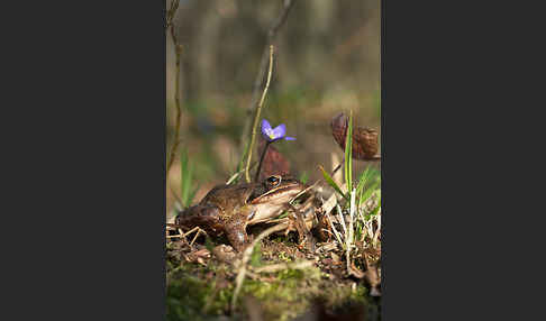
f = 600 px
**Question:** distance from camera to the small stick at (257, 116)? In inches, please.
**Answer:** 13.1 in

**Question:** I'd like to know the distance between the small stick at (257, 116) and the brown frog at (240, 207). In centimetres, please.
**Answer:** 5.6 cm

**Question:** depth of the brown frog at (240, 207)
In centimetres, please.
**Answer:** 30.4 cm

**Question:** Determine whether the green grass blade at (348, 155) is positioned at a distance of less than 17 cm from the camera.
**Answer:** nope

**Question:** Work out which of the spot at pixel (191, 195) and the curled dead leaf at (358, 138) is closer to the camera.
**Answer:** the curled dead leaf at (358, 138)

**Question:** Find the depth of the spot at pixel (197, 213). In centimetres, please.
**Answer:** 30.4 cm

